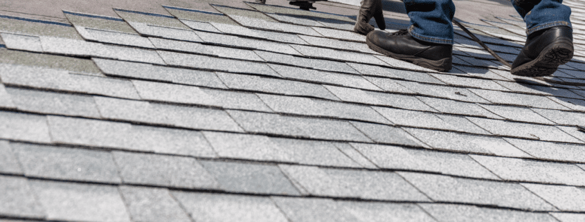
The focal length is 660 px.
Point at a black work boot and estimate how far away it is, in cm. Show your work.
Position in the image: (411, 49)
Opposite edges: (366, 37), (452, 60)
Apparent span = sqrt((452 - 366)^2 + (60 - 37)^2) = 89 px
Real span ≈ 28.7 cm
Distance from the camera = focal length * real span / apparent span = 660 * 28.7 / 89 = 212.8 cm
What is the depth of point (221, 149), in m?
1.347
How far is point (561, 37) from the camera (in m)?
1.988
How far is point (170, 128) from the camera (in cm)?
137.5
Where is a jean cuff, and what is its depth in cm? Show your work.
Position in the image: (428, 37)
Opposite edges: (408, 32), (452, 43)
Apparent span = sqrt((452 - 408)^2 + (43 - 32)^2) = 45 px
Real span ≈ 14.6 cm
Distance from the camera = focal length * real span / apparent span = 660 * 14.6 / 45 = 214.1 cm
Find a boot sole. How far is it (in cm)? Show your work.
Position in the image: (416, 59)
Opposite edges: (365, 43), (451, 68)
Apparent span = sqrt((451 - 365)^2 + (68 - 43)^2) = 90 px
Real span ≈ 28.0 cm
Distance from the camera = focal length * real span / apparent span = 660 * 28.0 / 90 = 205.3 cm
